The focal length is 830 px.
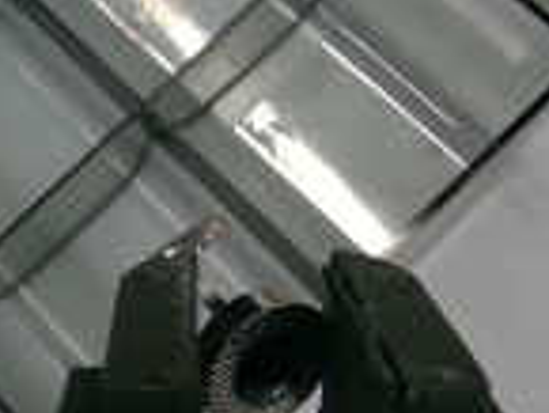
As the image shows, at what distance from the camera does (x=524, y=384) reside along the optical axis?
0.594 ft

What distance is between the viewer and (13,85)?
20.6cm

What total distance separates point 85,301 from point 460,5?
0.377ft

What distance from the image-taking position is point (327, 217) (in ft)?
0.635

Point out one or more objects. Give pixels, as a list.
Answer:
- knurled knob (259, 369)

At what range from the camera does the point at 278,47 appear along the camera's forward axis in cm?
20.7

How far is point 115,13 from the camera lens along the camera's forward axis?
21.1cm

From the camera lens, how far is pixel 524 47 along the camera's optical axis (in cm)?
20.6

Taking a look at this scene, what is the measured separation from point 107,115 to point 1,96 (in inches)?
1.11

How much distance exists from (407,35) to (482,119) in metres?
0.027

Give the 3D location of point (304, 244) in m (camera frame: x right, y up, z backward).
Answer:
(0.007, -0.009, -0.191)

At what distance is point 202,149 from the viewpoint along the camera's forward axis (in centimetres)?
19.9

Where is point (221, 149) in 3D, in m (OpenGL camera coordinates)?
(-0.013, 0.013, -0.199)

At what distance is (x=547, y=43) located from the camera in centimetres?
20.7

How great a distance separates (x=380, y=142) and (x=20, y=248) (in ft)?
0.290
